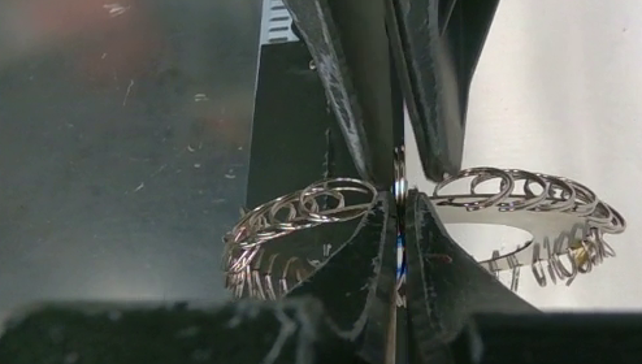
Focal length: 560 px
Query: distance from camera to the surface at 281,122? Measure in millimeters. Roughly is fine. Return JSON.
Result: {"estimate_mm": 473}
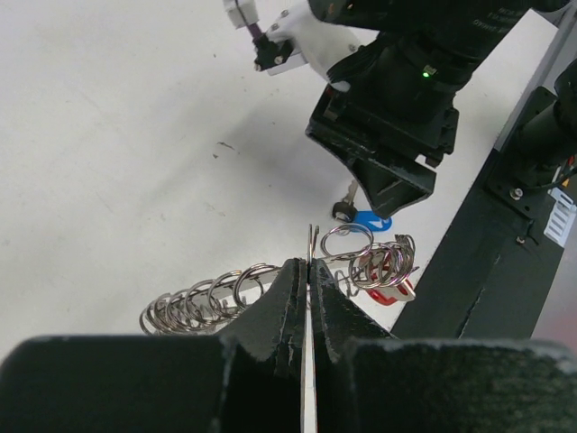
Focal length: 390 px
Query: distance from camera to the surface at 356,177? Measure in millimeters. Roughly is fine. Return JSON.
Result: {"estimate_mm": 302}
